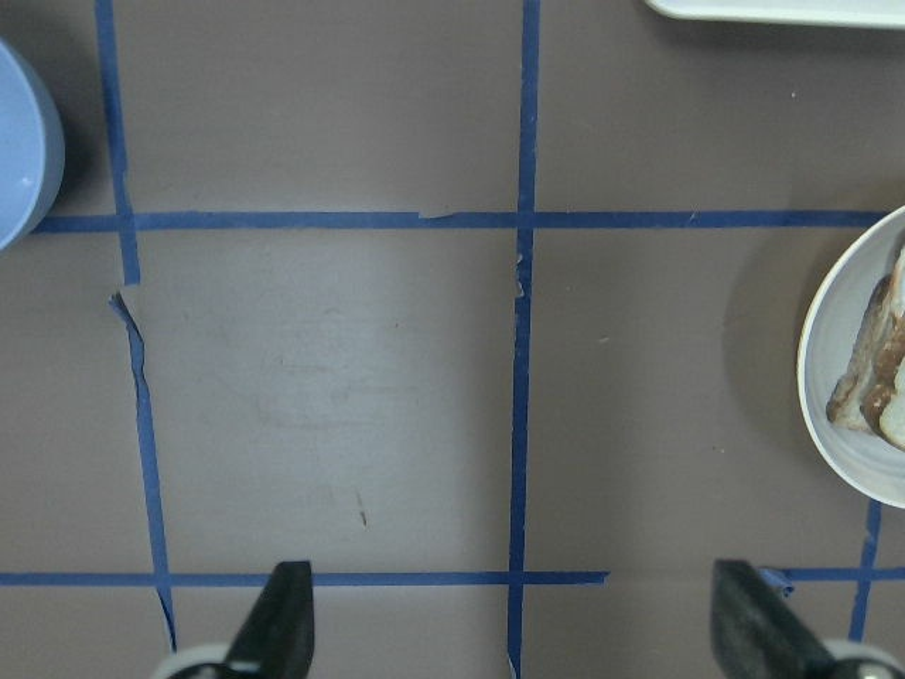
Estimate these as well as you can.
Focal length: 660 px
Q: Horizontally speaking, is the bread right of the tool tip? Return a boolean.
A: True
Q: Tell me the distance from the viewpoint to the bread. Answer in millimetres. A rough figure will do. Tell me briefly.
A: Looking through the camera, the bread is about 391mm away.
